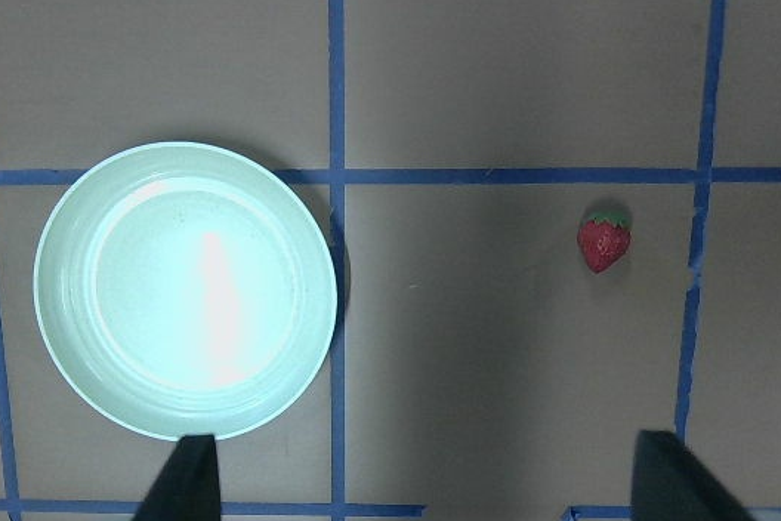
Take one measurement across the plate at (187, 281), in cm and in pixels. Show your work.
Physical size ≈ 19.6 cm
Edge pixels: (34, 290), (335, 290)
Apparent size = 335 − 34 = 301 px
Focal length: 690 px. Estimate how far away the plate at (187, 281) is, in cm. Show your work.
Depth = focal length × physical size / apparent size = 690 × 19.6 / 301 = 44.9 cm
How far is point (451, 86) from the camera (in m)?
0.443
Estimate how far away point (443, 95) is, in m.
0.444
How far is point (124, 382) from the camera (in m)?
0.475
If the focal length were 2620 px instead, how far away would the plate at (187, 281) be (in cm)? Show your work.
Depth = focal length × physical size / apparent size = 2620 × 19.6 / 301 = 170.6 cm
